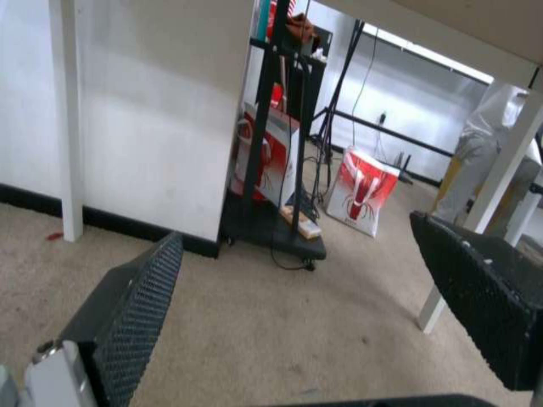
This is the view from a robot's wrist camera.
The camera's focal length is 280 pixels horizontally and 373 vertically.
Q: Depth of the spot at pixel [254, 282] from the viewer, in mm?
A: 933 millimetres
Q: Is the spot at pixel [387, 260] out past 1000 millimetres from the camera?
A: Yes
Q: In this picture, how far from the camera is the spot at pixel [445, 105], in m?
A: 2.951 metres
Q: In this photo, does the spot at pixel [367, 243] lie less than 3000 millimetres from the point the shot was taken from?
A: Yes
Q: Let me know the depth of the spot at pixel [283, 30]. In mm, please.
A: 872 millimetres
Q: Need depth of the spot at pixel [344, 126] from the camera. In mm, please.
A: 2955 millimetres
